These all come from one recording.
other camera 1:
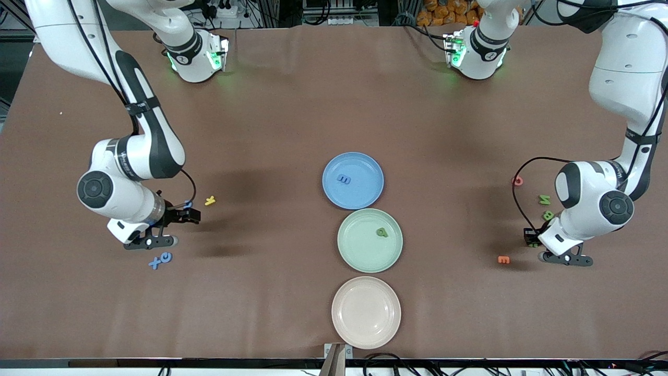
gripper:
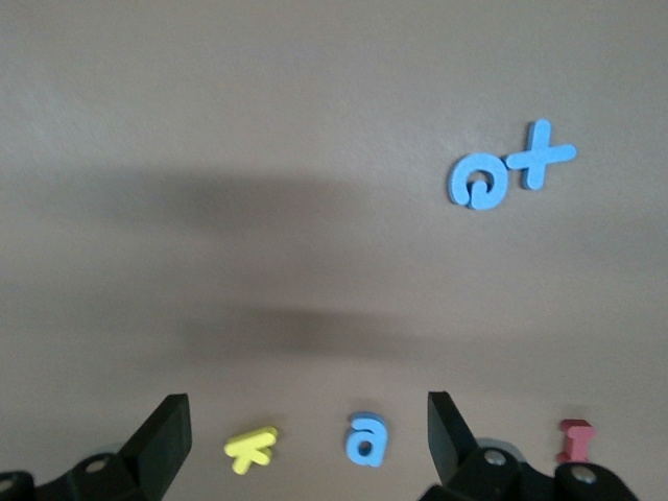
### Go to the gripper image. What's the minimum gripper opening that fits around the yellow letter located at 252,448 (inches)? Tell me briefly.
The width of the yellow letter located at 252,448 is 0.9 inches.

